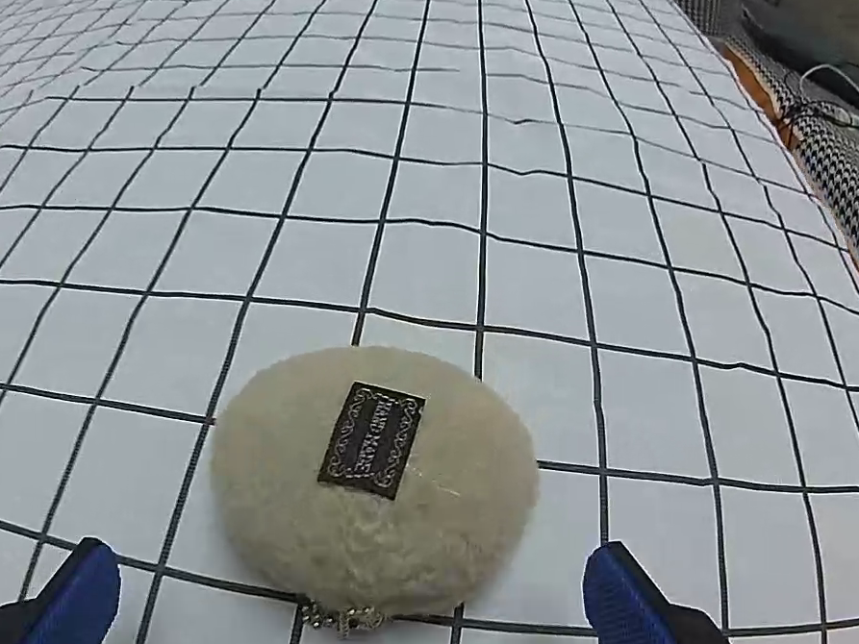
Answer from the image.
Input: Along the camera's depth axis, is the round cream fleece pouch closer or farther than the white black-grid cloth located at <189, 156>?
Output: Closer.
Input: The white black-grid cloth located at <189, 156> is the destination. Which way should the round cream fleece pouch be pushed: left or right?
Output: Left.
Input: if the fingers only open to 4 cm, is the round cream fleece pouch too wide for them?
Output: Yep.
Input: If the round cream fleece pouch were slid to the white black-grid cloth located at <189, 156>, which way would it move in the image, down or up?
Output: Up.
